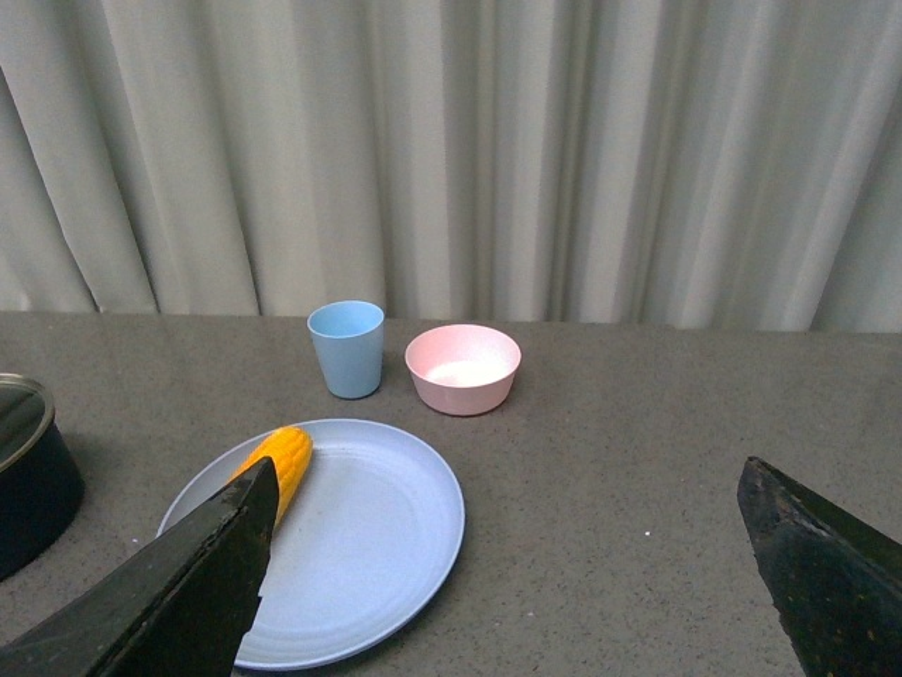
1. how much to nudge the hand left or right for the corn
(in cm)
left by 14.5 cm
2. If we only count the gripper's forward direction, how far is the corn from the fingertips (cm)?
28.8 cm
